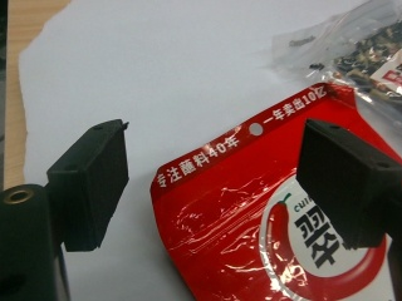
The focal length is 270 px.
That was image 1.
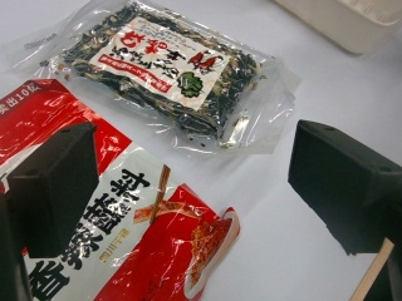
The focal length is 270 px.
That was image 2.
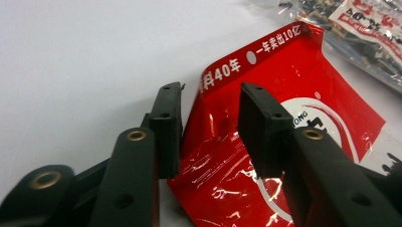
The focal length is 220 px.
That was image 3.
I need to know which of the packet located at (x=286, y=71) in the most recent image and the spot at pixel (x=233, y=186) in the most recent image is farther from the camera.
The packet located at (x=286, y=71) in the most recent image
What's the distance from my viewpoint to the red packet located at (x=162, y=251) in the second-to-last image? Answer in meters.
0.177 m
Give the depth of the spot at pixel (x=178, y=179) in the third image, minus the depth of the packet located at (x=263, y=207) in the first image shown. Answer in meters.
-0.056 m
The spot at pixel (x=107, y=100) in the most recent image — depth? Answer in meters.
0.112 m
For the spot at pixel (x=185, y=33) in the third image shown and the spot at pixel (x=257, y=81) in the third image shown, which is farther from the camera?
The spot at pixel (x=185, y=33) in the third image shown
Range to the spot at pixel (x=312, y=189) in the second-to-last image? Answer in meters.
0.097 m
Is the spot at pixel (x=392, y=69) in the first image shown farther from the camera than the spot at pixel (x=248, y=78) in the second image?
No
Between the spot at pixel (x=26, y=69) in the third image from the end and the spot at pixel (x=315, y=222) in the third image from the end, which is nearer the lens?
The spot at pixel (x=315, y=222) in the third image from the end
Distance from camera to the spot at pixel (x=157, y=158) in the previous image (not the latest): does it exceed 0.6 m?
No
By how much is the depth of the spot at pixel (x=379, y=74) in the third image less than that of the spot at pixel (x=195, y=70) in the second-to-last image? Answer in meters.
0.112 m
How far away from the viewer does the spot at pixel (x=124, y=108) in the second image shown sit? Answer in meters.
0.244 m
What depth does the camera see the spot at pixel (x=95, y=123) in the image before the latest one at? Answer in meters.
0.231 m
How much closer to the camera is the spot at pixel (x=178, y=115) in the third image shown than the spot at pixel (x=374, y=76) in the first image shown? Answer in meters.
0.128 m
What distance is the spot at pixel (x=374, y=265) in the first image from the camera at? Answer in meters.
0.139 m
